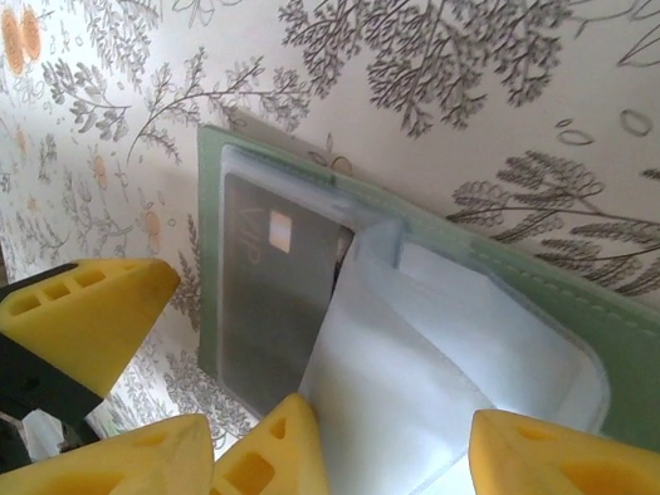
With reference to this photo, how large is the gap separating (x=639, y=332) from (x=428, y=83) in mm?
67

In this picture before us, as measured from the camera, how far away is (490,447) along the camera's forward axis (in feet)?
0.270

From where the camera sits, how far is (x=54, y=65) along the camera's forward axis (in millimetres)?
273

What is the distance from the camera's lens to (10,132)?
36.6cm

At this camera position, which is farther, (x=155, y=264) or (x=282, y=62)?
(x=155, y=264)

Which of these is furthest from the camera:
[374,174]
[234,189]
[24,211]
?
[24,211]

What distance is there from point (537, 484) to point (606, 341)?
0.135 ft

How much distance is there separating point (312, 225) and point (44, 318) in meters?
0.108

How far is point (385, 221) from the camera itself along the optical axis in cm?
11.9

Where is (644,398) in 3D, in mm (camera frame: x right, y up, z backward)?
(60, -29, -91)

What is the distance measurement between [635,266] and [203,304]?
6.40 inches

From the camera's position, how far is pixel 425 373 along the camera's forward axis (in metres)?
0.106

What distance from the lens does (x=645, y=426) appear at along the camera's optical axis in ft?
0.303

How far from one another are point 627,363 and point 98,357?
0.180 meters

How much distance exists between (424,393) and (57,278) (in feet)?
0.491

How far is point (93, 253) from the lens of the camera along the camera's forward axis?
293 mm

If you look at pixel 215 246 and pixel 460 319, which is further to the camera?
pixel 215 246

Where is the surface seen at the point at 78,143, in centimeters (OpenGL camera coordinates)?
(-14.0, 5.8, -27.3)

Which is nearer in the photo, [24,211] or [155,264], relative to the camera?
[155,264]

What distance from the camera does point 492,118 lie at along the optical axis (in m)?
0.102

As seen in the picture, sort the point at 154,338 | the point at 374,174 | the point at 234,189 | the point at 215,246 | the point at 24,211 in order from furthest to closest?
the point at 24,211 → the point at 154,338 → the point at 215,246 → the point at 234,189 → the point at 374,174

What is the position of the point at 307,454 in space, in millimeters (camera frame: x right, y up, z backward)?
(-6, -53, -127)

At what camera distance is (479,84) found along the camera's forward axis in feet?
0.337
